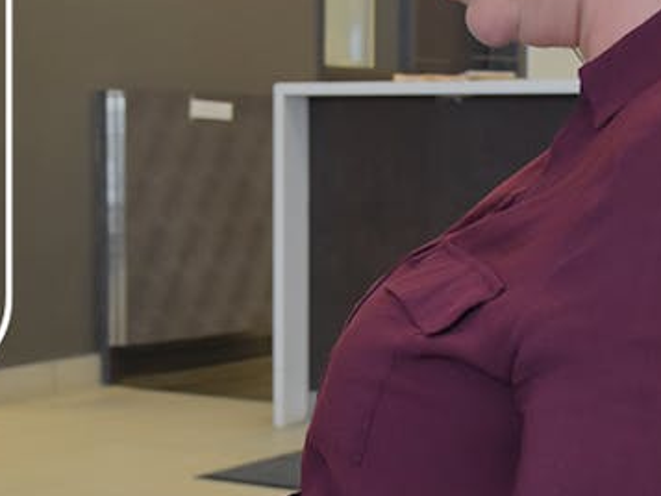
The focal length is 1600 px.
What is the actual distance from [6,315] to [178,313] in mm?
829

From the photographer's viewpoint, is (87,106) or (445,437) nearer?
(445,437)

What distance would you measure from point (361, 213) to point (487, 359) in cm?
397

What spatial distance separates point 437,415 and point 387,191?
3908 mm

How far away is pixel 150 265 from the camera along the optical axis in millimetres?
5769

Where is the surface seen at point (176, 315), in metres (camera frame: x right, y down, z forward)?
(-0.57, 0.25, 5.88)

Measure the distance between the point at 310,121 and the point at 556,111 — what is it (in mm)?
813

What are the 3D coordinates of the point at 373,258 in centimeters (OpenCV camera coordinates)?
(12, 3, 474)

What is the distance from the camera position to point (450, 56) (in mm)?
7581

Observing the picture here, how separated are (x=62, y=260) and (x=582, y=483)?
489 centimetres

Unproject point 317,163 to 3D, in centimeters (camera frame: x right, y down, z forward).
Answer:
(-4, -25, 481)

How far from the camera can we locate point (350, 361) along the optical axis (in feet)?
2.78

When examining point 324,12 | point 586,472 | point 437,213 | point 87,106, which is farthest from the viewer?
point 324,12

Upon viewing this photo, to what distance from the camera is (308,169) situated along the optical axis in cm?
482

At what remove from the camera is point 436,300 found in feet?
2.70

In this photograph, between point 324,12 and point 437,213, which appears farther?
point 324,12

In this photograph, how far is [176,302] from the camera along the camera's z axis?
5.89 metres

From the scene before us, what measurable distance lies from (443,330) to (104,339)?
4893 mm

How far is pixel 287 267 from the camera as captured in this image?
4.77 meters

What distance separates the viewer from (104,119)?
18.3ft

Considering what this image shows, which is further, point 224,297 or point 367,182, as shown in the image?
point 224,297

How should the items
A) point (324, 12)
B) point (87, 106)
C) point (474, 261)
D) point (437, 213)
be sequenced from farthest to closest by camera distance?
1. point (324, 12)
2. point (87, 106)
3. point (437, 213)
4. point (474, 261)

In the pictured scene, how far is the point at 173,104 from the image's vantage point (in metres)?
5.85
